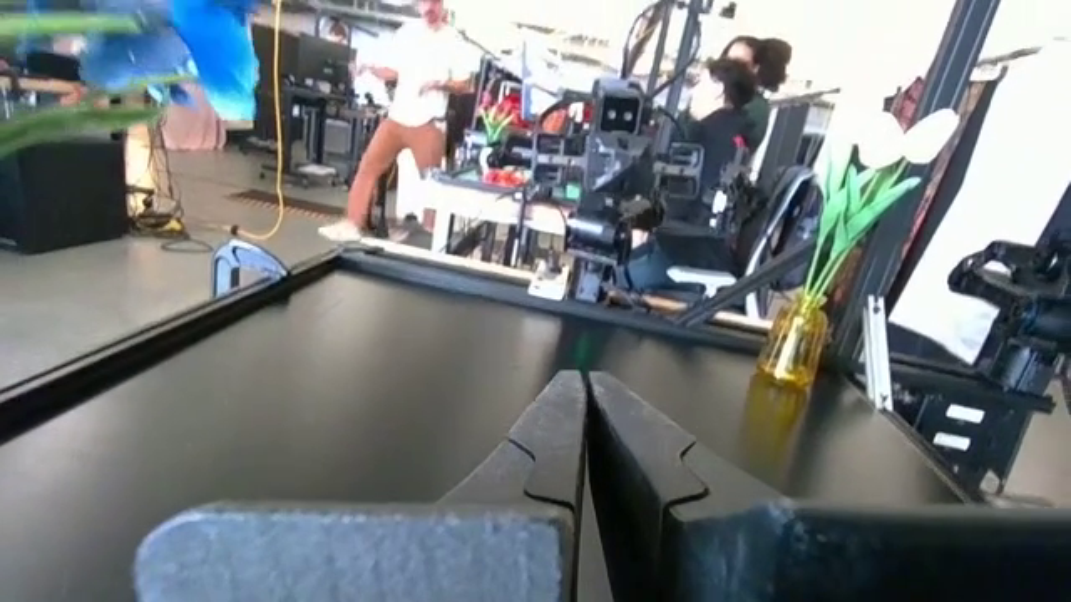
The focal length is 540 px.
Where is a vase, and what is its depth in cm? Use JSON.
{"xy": [790, 357], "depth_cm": 64.5}
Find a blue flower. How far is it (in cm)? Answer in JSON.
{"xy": [194, 42], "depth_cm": 10.6}
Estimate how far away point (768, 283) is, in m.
0.727
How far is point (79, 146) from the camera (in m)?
3.053
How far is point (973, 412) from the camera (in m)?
0.726
